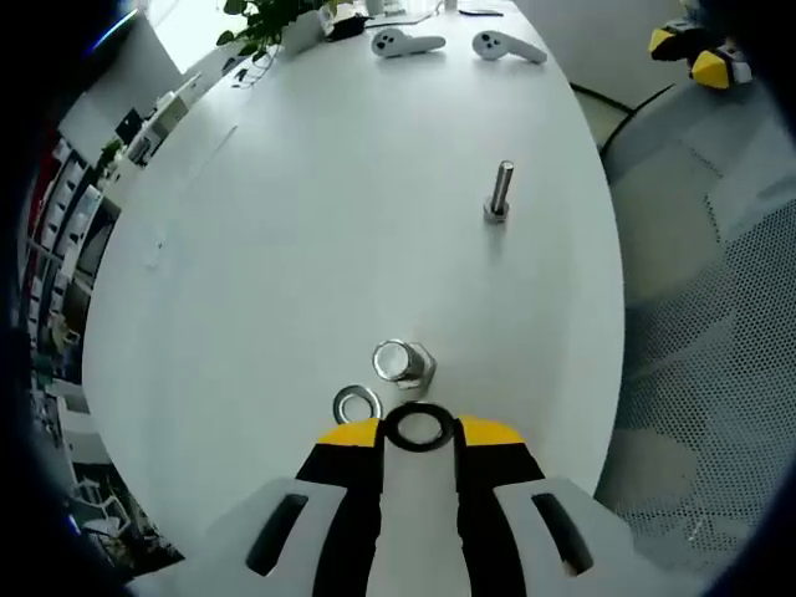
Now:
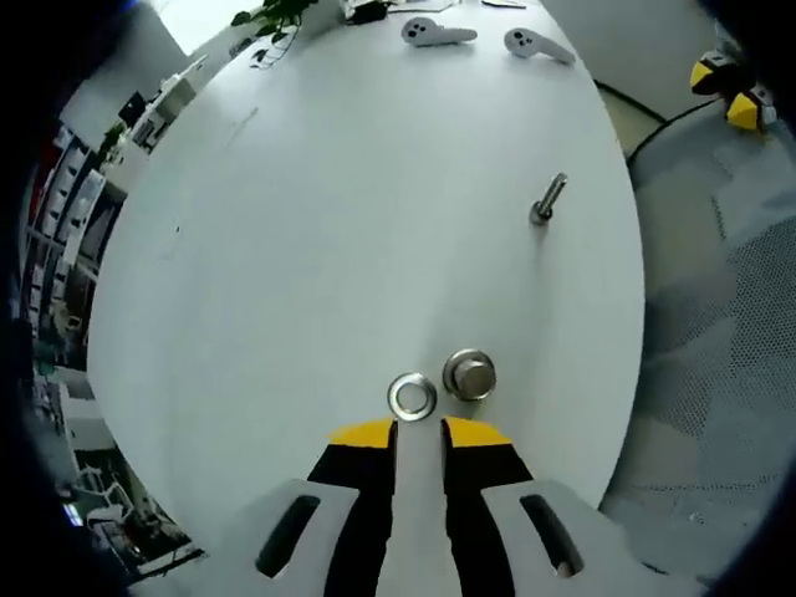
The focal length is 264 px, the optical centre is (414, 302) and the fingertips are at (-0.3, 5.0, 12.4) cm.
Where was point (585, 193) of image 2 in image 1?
[550, 186]
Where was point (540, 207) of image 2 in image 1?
[492, 202]
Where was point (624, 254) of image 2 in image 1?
[598, 247]
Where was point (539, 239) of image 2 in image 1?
[497, 237]
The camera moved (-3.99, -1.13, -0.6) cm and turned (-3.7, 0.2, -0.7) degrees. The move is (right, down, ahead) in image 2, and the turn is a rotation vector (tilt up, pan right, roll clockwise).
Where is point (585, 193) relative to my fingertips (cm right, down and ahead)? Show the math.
Same point in image 1: (550, 186)
Lens distortion: too large to triangulate
Estimated depth ≈ 20.9 cm
Right of the camera ≈ 17.2 cm
Down from the camera ≈ -11.0 cm
Offset = (right, down, depth) - fingertips = (17.2, -11.0, 20.9) - (-0.3, 5.0, 12.4) = (17.5, -16.0, 8.5) cm
Would the fingertips close on that exact spot? no
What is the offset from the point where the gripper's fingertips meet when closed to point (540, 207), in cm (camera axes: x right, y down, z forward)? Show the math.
Same point in image 1: (492, 202)
Lens distortion: too large to triangulate
Estimated depth ≈ 18.8 cm
Right of the camera ≈ 10.3 cm
Down from the camera ≈ -7.8 cm
Offset = (right, down, depth) - fingertips = (10.3, -7.8, 18.8) - (-0.3, 5.0, 12.4) = (10.6, -12.8, 6.4) cm
Would the fingertips close on that exact spot? no
